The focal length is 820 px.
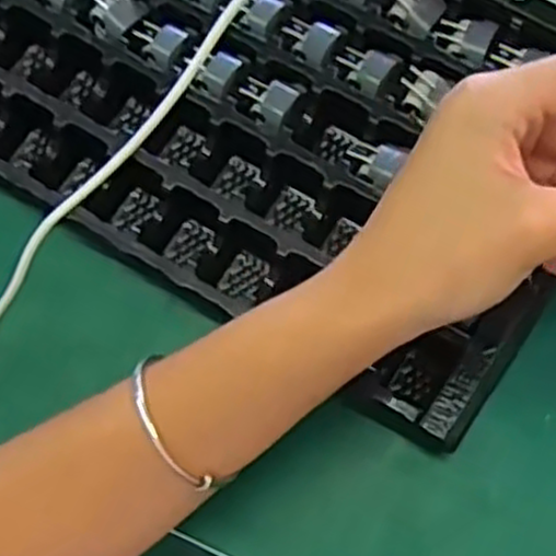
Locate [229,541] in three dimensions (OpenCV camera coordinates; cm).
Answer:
(-2.1, 11.5, 35.0)

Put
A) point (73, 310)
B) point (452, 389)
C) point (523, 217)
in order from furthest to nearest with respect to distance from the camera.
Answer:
point (73, 310) > point (452, 389) > point (523, 217)

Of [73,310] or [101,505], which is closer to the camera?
[101,505]

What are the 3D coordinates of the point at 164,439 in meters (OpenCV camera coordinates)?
(-0.042, 0.062, 0.310)

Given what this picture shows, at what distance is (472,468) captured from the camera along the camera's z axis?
0.360 meters

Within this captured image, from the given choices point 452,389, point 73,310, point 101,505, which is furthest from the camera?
point 73,310

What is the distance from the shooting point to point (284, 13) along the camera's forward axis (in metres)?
0.432

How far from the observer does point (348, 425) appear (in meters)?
0.368

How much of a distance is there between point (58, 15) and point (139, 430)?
0.234m

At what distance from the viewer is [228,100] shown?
1.357 feet

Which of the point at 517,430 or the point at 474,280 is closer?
the point at 474,280

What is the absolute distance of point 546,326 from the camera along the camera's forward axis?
375mm

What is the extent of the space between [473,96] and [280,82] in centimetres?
15.6

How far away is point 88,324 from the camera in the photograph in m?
0.425

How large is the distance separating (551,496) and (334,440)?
10.1cm

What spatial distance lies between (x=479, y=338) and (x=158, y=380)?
138mm

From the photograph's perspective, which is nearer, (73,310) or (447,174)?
(447,174)

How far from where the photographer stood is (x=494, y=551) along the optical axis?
1.139 ft

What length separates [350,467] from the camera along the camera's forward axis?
1.197 ft

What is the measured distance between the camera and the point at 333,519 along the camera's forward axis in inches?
14.10

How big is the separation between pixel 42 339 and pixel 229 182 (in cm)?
12.2

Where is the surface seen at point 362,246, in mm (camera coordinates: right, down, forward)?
(32, -11, 305)

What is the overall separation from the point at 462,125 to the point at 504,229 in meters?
0.040
